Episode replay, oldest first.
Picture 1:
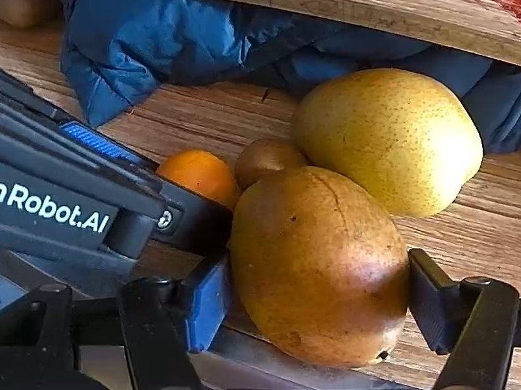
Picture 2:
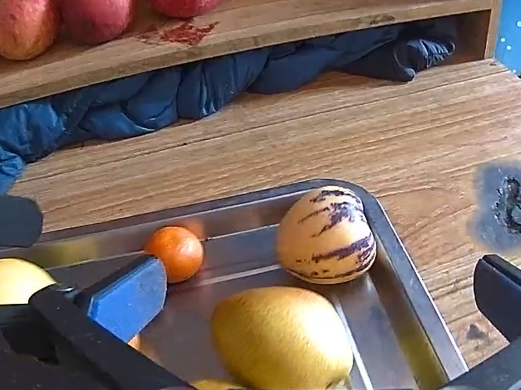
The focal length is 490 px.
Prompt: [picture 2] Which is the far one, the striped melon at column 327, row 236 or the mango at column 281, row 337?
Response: The striped melon is further away.

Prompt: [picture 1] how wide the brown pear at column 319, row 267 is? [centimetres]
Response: Maybe 4.8 cm.

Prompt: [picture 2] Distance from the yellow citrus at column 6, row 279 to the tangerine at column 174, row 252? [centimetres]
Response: Best guess: 9.5 cm.

